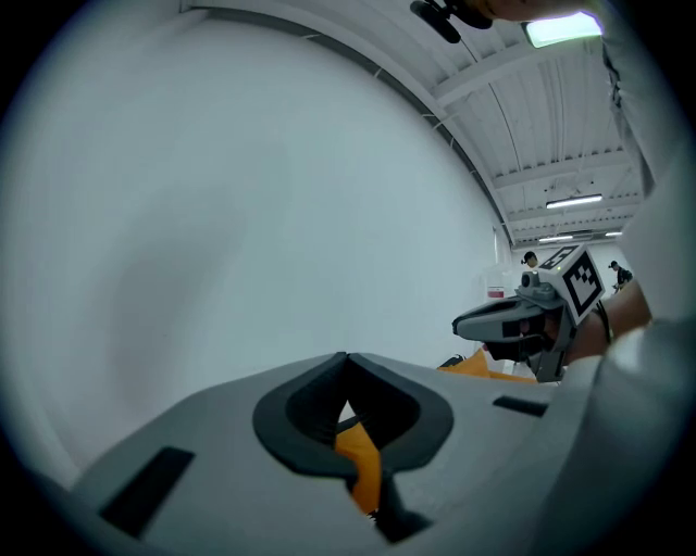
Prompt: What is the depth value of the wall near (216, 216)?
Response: 35.8 cm.

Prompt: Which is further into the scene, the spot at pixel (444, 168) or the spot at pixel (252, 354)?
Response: The spot at pixel (444, 168).

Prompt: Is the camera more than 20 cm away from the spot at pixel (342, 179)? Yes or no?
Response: Yes.

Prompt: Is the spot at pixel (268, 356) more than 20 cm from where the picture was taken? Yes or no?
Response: Yes.

